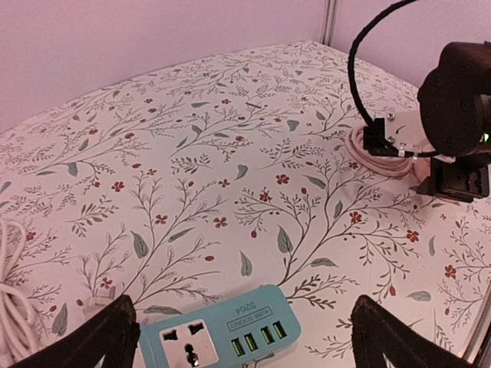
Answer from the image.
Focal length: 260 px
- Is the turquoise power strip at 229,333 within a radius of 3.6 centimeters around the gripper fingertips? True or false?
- false
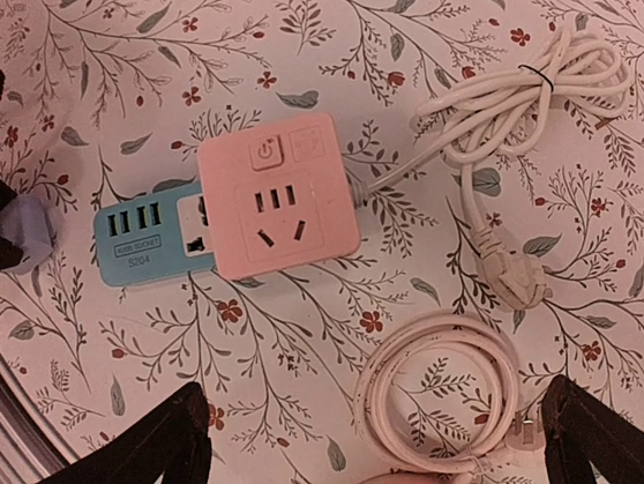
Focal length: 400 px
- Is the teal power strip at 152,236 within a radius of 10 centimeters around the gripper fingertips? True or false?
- false
